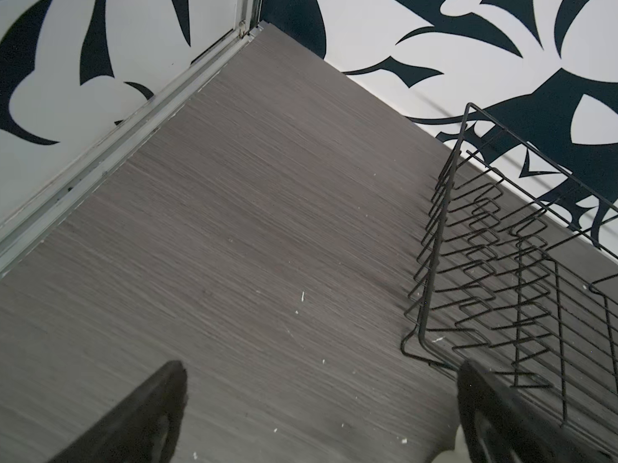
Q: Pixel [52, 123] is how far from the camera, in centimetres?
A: 30cm
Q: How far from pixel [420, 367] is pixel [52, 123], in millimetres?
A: 484mm
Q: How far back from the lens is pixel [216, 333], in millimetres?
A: 287mm
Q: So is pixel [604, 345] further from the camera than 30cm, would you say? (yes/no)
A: Yes
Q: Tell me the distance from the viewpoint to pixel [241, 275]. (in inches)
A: 12in
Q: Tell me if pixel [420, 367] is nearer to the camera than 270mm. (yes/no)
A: No
